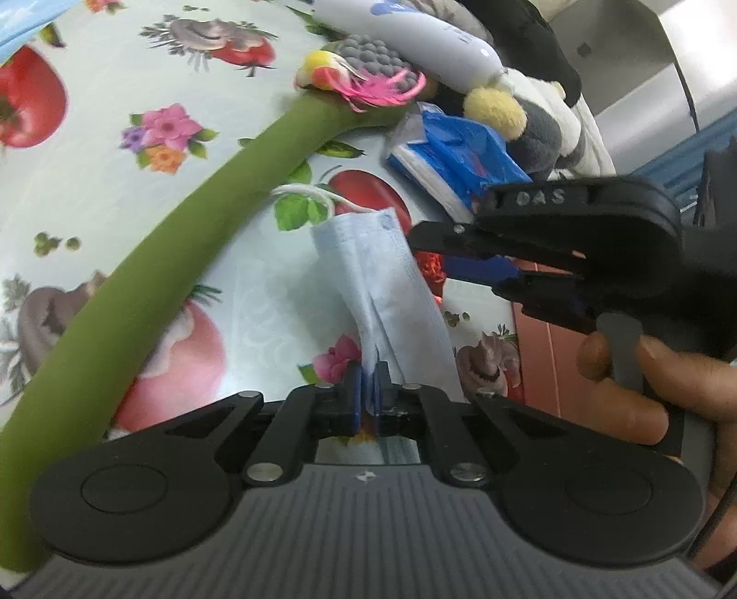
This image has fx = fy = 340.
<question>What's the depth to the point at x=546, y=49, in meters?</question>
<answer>0.390</answer>
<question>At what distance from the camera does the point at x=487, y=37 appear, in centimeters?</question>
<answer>40.1</answer>
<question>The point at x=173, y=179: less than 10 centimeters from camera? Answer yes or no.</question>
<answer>No</answer>
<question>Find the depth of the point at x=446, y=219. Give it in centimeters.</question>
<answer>28.1</answer>
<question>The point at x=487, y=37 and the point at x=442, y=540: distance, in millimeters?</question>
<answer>583</answer>
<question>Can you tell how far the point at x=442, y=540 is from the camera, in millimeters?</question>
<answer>42</answer>
